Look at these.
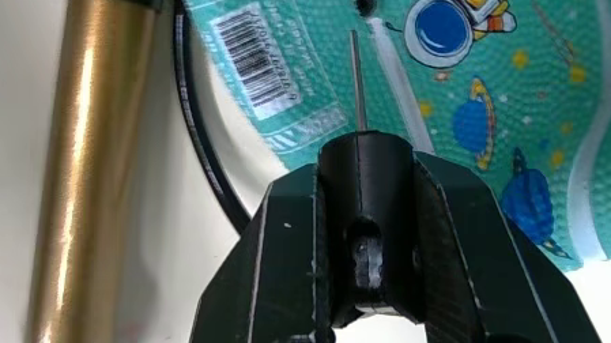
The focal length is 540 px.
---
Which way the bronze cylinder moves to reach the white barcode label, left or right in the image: right.
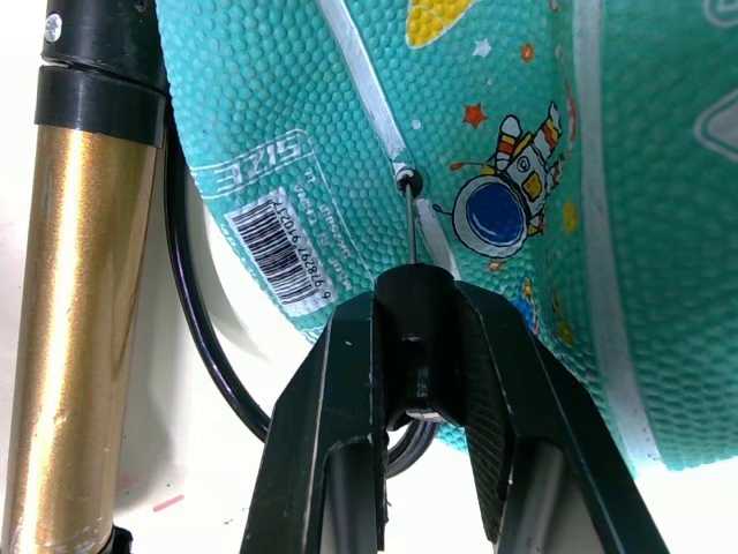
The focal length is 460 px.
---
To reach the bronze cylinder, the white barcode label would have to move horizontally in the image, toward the left.
